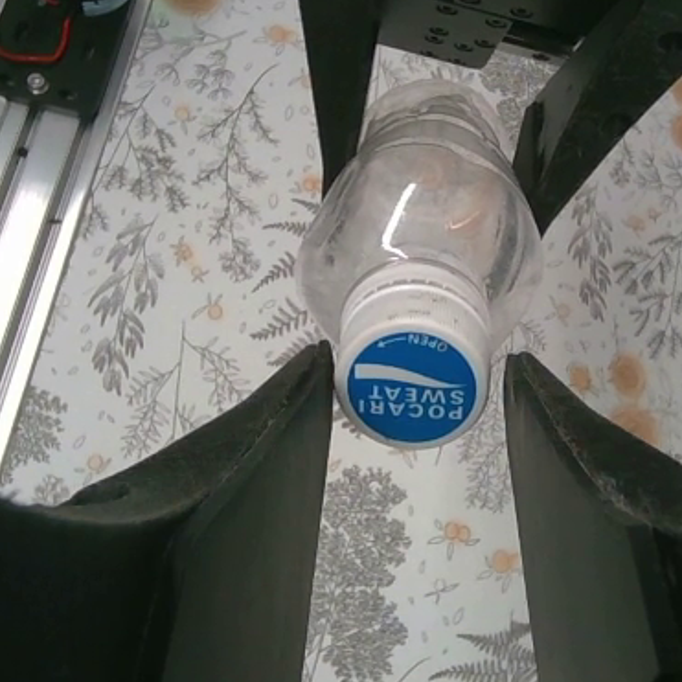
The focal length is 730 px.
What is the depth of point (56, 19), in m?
0.453
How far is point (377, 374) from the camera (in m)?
0.134
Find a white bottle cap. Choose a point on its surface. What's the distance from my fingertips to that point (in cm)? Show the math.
Where the fingertips would meet: at (417, 367), depth ≈ 14.9 cm
White bottle cap: at (416, 346), depth ≈ 13.3 cm
Forward = object depth - fingertip depth = 13.3 - 14.9 = -1.6 cm
Right of the fingertips ≈ 0.0 cm
Down from the fingertips ≈ -0.6 cm
Distance = √(forward² + right² + down²) = √((-1.6)² + 0.0² + (-0.6)²) = 1.7 cm
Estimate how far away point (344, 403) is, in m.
0.137
